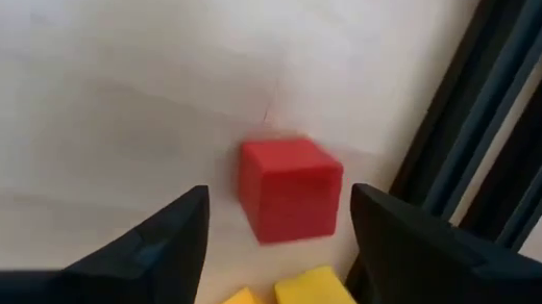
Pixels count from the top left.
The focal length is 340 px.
In this photo, of point (316, 296) and the smooth red cube @ (289, 187), the more distant one is point (316, 296).
Measured from the camera, the farther of point (534, 137) and point (118, 192) is point (534, 137).
Behind point (3, 257), at a greater camera distance, sits point (485, 110), by 0.8 inches.
From the lens, point (412, 144) is about 6.4 inches away.
From the lens, point (539, 111) is about 6.6 inches away.
Going straight from the smooth red cube @ (289, 187) to point (118, 192) covers 2.6 inches.
Point (534, 137) and point (412, 144) are 2.3 inches apart.
